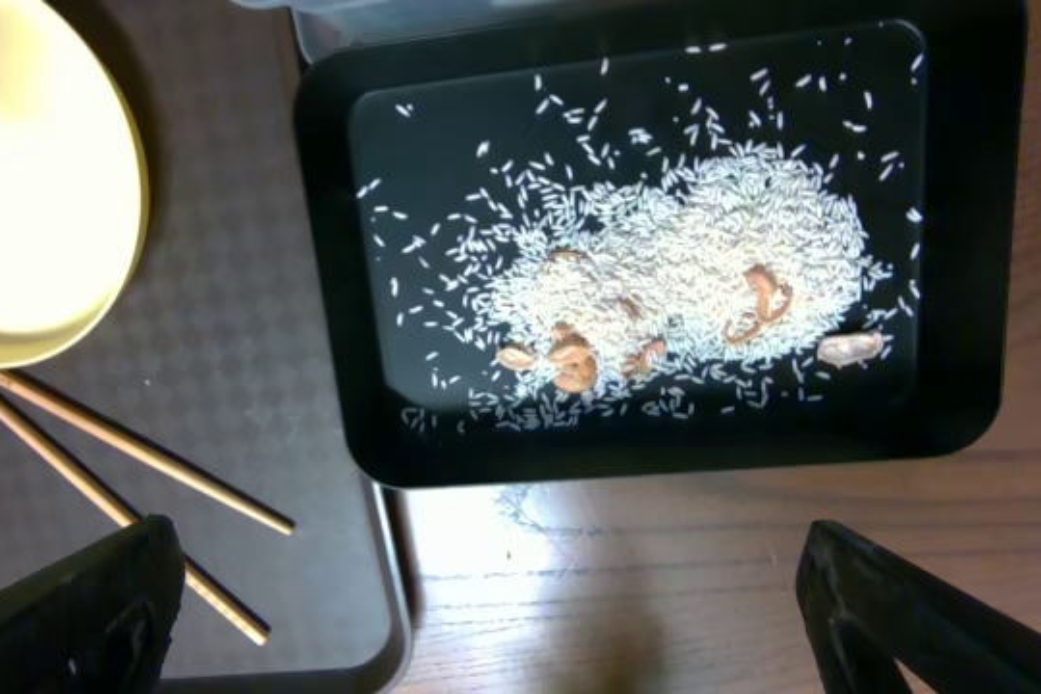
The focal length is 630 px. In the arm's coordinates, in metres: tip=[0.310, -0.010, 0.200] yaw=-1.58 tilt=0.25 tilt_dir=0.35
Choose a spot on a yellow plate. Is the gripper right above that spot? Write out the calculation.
Yellow plate: at (10, 195)
Where the gripper would land: (524, 334)
Error right in the image ≈ -0.257 m
Error up in the image ≈ 0.067 m
Image right, in the arm's axes = (cos(yaw), sin(yaw)) = (cos(-1.58), sin(-1.58)) = (-0.009, -1.000)
Image up, in the arm's axes = (-sin(yaw), cos(yaw)) = (1.000, -0.009)
Move = error right * image right + error up * image up = -0.257 * (-0.009, -1.000) + 0.067 * (1.000, -0.009) = (0.069, 0.256) m
Target = tip + move = (0.310, -0.010) + (0.069, 0.256) = (0.379, 0.246) m
Length of the move = sqrt(0.069^2 + 0.256^2) = 0.265 m
Lined up (within 0.02 m)? 0.265 >= 0.02, so no
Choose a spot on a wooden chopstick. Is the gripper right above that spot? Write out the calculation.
Wooden chopstick: at (220, 598)
Where the gripper would land: (524, 334)
Error right in the image ≈ -0.169 m
Error up in the image ≈ -0.155 m
Image right, in the arm's axes = (cos(yaw), sin(yaw)) = (cos(-1.58), sin(-1.58)) = (-0.009, -1.000)
Image up, in the arm's axes = (-sin(yaw), cos(yaw)) = (1.000, -0.009)
Move = error right * image right + error up * image up = -0.169 * (-0.009, -1.000) + (-0.155) * (1.000, -0.009) = (-0.153, 0.170) m
Target = tip + move = (0.310, -0.010) + (-0.153, 0.170) = (0.157, 0.160) m
Length of the move = sqrt((-0.153)^2 + 0.170^2) = 0.229 m
Lined up (within 0.02 m)? 0.229 >= 0.02, so no
